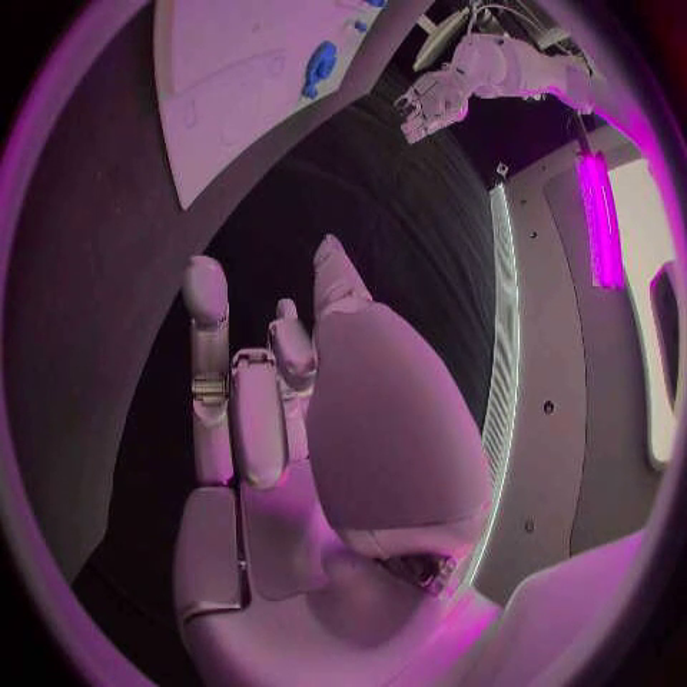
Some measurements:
1. Say the depth of the surface at x=461, y=205. I need it in m.
1.40 meters from the camera.
2. At what distance from the camera does the surface at x=392, y=196 appear? I need it in m.
Roughly 0.95 meters.
3. what is distance between the surface at x=425, y=282 and the surface at x=392, y=196
I need it in m.
It's about 0.44 meters.
4. How far does the surface at x=490, y=412 lie from the point of view of this shot? I need it in m.
1.31 meters.
5. Guess how far the surface at x=485, y=374 is from the lens. I need it in m.
It's 1.35 meters away.
6. Camera-to-surface at x=493, y=229 range? I need it in m.
Roughly 1.79 meters.
7. For this image, determine the depth of the surface at x=425, y=282. I need it in m.
1.03 meters, roughly.
8. Looking at this photo, what's the depth of the surface at x=442, y=335? I need it in m.
Close to 1.08 meters.
